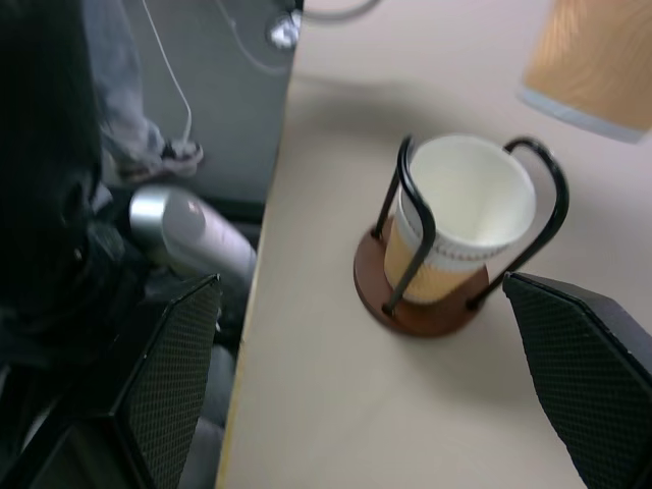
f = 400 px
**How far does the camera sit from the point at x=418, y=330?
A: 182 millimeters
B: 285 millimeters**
B: 285 millimeters

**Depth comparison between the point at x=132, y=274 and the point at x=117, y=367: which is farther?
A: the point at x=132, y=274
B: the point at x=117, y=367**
A: the point at x=132, y=274

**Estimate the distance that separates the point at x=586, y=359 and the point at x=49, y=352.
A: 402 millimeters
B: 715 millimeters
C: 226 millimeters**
A: 402 millimeters

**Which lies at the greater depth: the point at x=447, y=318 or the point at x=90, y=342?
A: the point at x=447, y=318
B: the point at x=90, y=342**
B: the point at x=90, y=342

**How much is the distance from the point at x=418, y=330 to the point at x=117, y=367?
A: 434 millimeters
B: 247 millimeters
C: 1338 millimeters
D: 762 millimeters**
B: 247 millimeters

